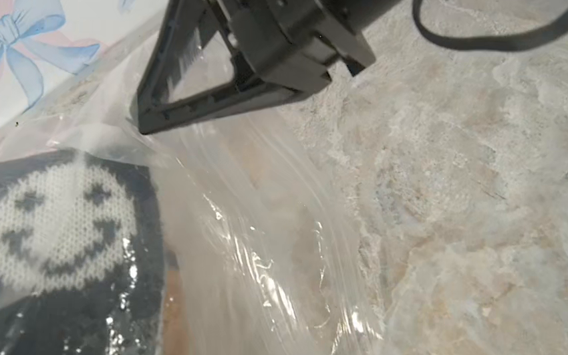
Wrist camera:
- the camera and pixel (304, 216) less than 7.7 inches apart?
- No.
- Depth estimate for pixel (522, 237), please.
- 14.7 inches.
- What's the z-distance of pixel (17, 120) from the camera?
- 21.7 inches.
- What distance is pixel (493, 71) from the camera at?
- 18.7 inches.
